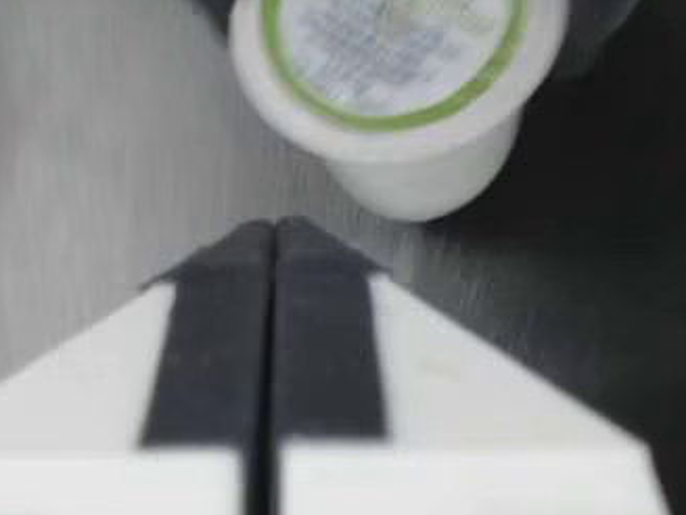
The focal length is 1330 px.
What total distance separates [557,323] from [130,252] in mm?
83

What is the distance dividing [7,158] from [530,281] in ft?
0.35

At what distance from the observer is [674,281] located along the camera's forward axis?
240 millimetres

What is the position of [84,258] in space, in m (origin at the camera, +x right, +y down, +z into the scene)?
(-0.051, 0.000, 0.263)

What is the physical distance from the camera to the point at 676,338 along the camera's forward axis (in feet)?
0.78

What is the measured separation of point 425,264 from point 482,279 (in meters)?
0.01

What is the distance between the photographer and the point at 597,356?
0.24 m

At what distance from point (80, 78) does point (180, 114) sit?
2.3cm

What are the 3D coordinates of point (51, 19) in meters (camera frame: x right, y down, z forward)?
(-0.060, -0.049, 0.272)

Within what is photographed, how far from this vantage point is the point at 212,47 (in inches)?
10.41

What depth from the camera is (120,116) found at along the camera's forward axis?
0.27 meters

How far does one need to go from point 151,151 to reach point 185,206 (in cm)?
1.3

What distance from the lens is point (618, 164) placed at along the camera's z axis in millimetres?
245

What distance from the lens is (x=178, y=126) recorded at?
26.3cm

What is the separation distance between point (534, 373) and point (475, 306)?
0.02 m

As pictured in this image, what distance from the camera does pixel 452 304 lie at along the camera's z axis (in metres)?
0.25

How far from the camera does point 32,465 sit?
7.0cm

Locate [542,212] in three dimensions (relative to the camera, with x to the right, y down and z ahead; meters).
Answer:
(0.036, -0.008, 0.247)
